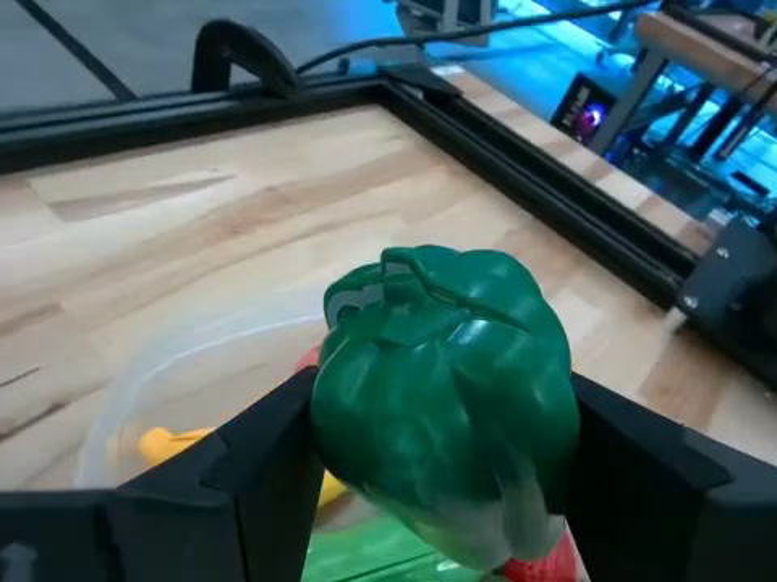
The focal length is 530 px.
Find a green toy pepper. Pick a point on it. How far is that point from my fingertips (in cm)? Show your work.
Where the fingertips would meet: pixel (429, 388), depth: about 11.0 cm
Green toy pepper: pixel (445, 403), depth: about 8.0 cm
Forward = object depth - fingertip depth = 8.0 - 11.0 = -3.0 cm
Right of the fingertips: about 0.0 cm
Down from the fingertips: about -0.3 cm
Distance = sqrt(forward^2 + right^2 + down^2) = sqrt((-3.0)^2 + 0.0^2 + (-0.3)^2) = 3.0 cm
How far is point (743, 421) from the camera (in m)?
0.326
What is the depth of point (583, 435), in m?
0.083
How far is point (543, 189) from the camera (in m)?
0.443
